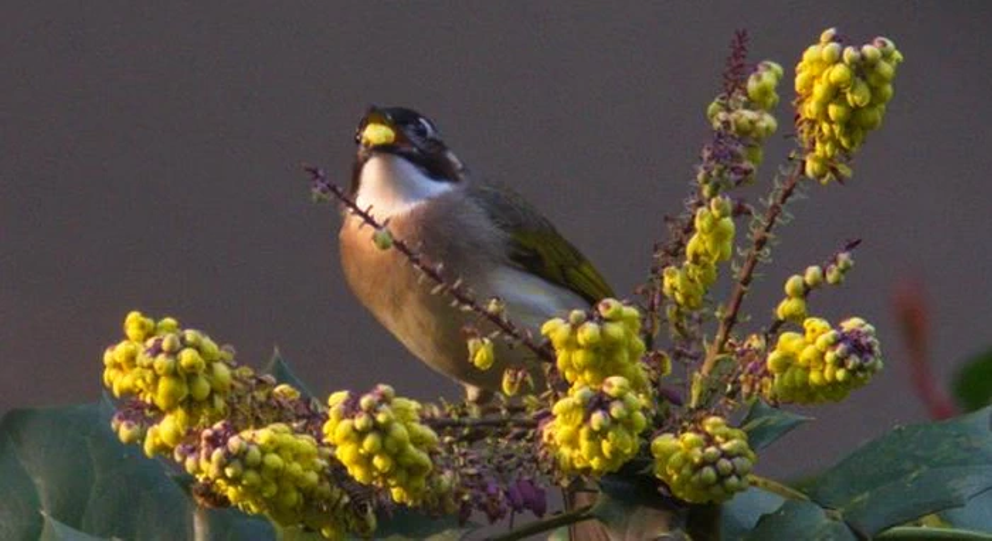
the yellow flower cluster @ (841, 99) span across = 2.9 cm.
the yellow flower cluster @ (841, 99) overall length = 4.7 cm.
spatial distance the branch @ (428, 268) to the yellow flower cluster @ (841, 99) = 14.3 cm.
